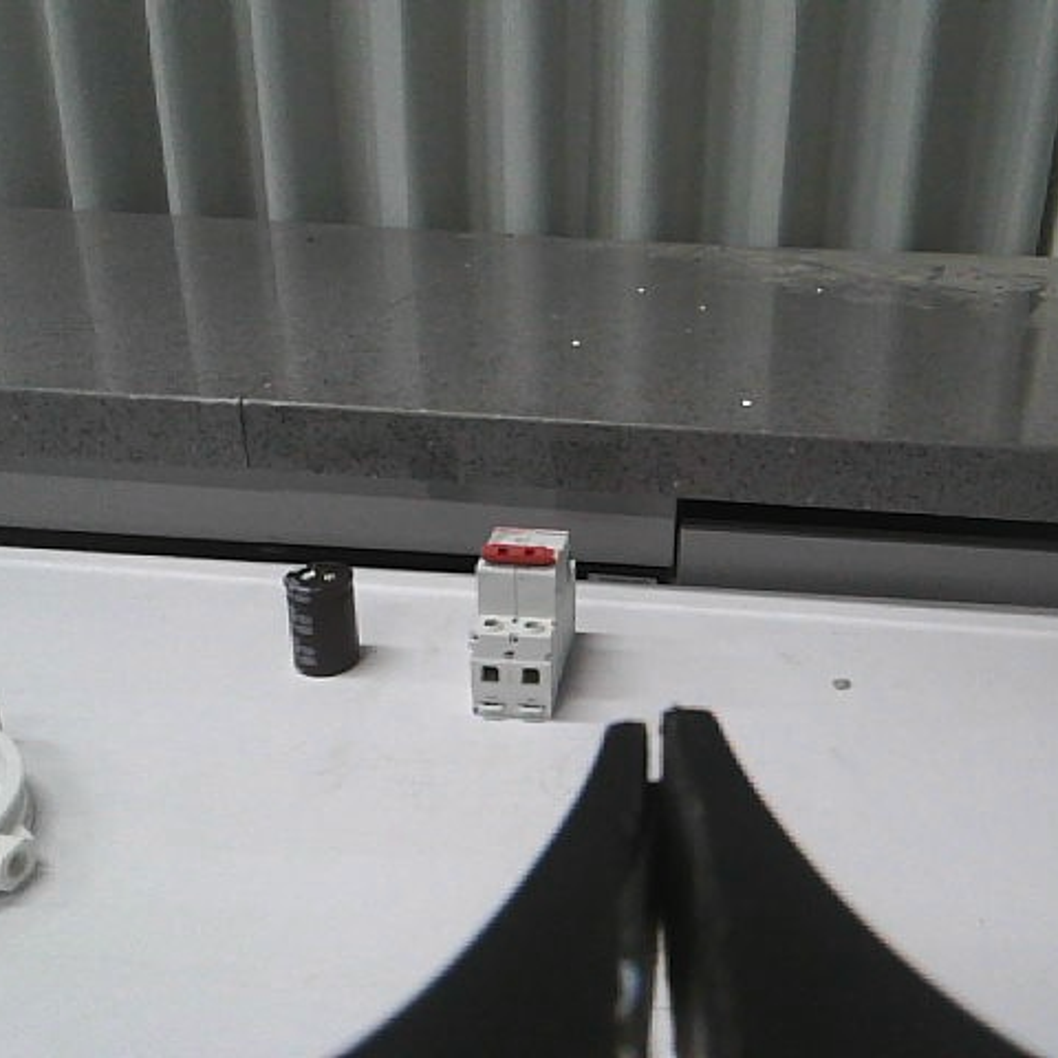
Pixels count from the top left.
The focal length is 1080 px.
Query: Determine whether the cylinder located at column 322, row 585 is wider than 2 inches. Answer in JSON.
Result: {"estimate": false}
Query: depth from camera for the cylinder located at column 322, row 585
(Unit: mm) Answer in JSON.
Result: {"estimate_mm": 486}
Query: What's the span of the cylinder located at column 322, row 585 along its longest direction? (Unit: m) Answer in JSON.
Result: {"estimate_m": 0.053}
